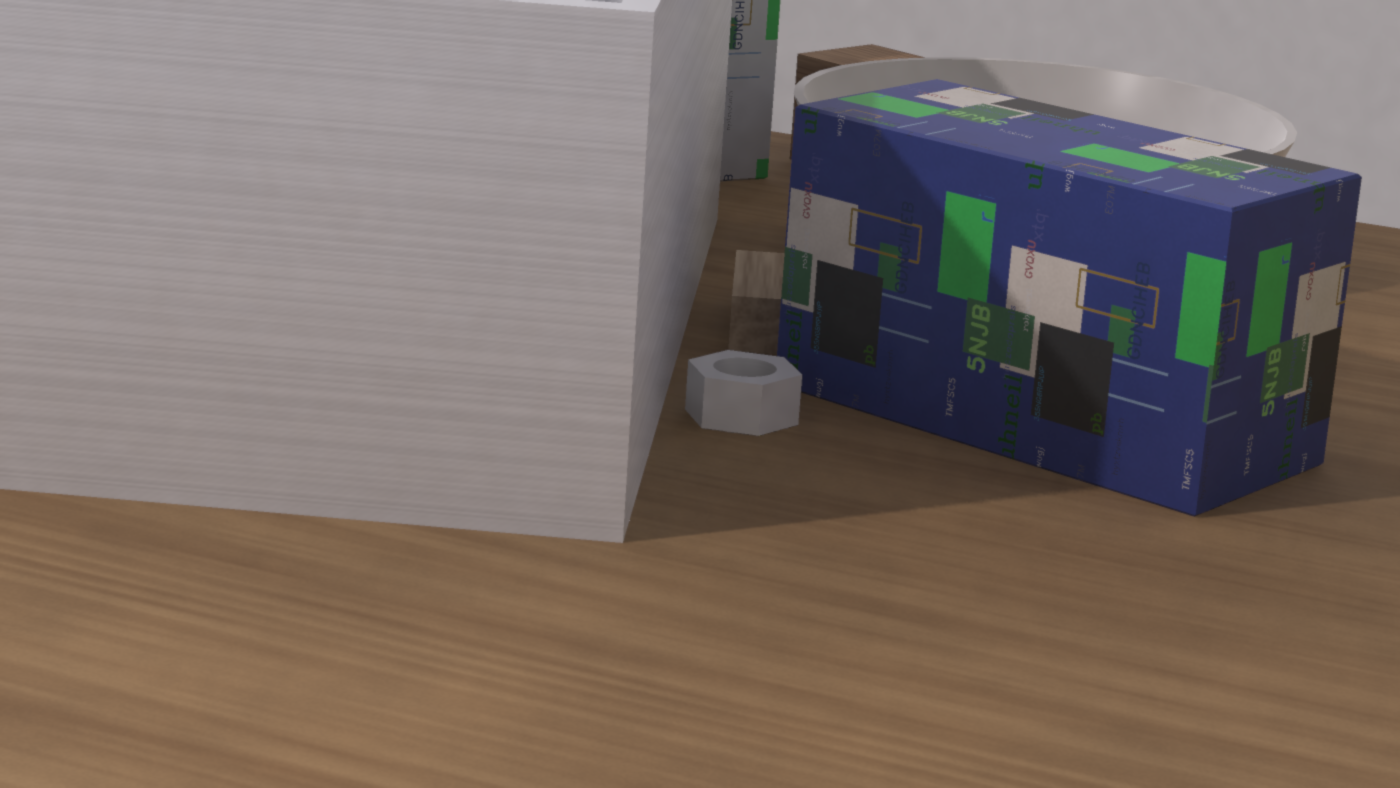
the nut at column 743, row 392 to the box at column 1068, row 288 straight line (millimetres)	85
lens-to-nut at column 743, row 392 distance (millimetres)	744
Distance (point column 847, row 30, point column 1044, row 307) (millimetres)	3260
